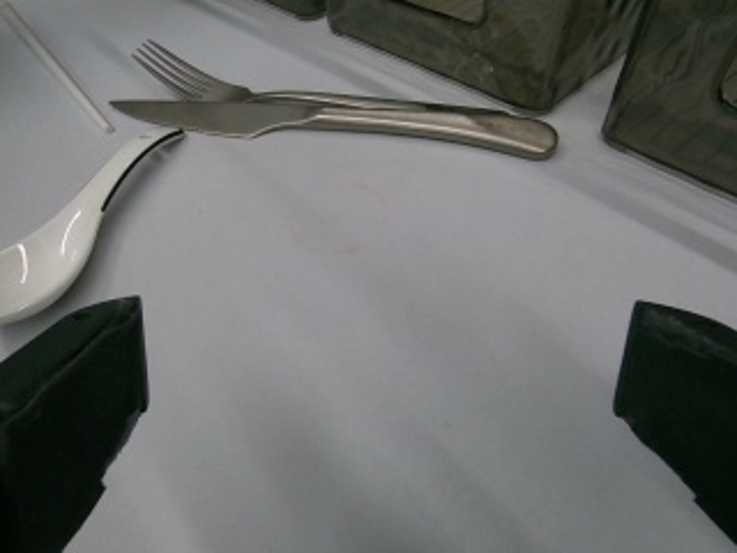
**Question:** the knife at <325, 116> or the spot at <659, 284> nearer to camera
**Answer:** Pretty sure it's the spot at <659, 284>.

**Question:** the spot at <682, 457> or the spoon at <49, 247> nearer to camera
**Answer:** Pretty sure it's the spot at <682, 457>.

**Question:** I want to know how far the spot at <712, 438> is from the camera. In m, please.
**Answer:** 0.075 m.

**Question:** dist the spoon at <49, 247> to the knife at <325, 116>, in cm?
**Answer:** Close to 13.3 cm.

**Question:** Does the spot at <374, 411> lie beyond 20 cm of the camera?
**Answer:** nope

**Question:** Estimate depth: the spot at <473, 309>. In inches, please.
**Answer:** Close to 6.7 in.

